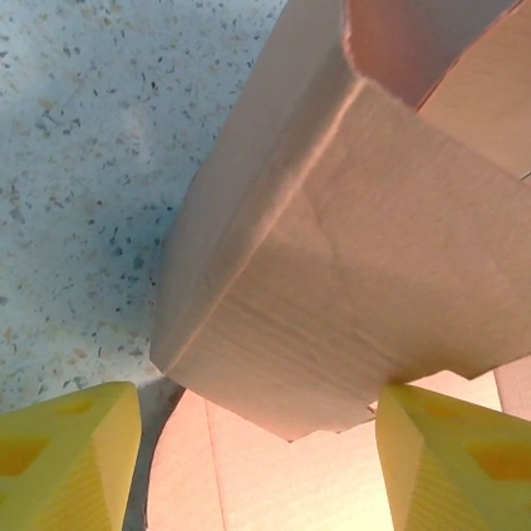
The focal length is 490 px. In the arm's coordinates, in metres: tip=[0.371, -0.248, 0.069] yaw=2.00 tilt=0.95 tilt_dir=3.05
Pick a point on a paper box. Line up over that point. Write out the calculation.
Paper box: pixel (360, 242)
Where the gripper would land: (202, 405)
Offset right in the image: about -0.007 m, after correcting for the viewing angle (in raw pixels, the point is right of the landing spot)
Offset up in the image: about 0.023 m
Image right, in the arm's axes = (cos(yaw), sin(yaw)) = (cos(2.00), sin(2.00)) = (-0.416, 0.909)
Image up, in the arm's axes = (-sin(yaw), cos(yaw)) = (-0.909, -0.416)
Move = offset right * image right + offset up * image up = -0.007 * (-0.416, 0.909) + 0.023 * (-0.909, -0.416) = (-0.018, -0.016) m
New position = tip + move = (0.371, -0.248) + (-0.018, -0.016) = (0.353, -0.264) m
Length of the move = sqrt((-0.018)^2 + (-0.016)^2) = 0.024 m
Lined up before the move (within 0.02 m)? 0.024 >= 0.02, so no
